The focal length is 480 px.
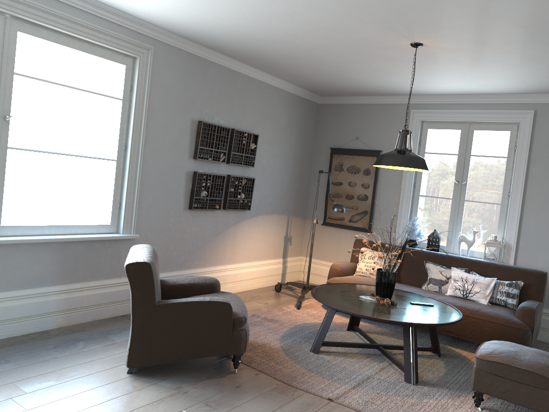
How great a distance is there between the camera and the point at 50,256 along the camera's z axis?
392 centimetres

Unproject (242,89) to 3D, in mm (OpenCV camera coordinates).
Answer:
(-384, -1344, 5630)

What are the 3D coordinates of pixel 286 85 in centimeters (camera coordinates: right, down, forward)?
(16, -155, 628)

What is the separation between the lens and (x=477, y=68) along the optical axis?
15.2ft

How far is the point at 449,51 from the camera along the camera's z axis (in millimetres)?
4203

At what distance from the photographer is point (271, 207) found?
6.39 meters

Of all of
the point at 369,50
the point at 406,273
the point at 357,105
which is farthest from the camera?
the point at 357,105

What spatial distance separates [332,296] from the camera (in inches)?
163

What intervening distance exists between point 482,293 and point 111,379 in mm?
3598

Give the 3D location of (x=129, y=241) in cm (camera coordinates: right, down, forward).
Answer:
(-139, 37, 456)

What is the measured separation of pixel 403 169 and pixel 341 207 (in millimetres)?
969

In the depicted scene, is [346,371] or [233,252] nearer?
[346,371]

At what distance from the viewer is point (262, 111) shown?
19.7ft

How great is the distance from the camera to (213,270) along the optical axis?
555cm

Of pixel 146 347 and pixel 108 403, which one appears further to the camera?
pixel 146 347

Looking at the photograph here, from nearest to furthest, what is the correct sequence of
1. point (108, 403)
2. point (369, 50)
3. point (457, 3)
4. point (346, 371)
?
point (108, 403) → point (457, 3) → point (346, 371) → point (369, 50)

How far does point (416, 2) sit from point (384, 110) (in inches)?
130

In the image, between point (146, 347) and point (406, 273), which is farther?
point (406, 273)

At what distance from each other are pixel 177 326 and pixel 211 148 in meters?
2.42

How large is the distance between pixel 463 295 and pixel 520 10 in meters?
2.85

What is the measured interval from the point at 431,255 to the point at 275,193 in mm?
2163

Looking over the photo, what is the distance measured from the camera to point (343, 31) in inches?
157

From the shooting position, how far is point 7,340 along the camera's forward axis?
361 cm
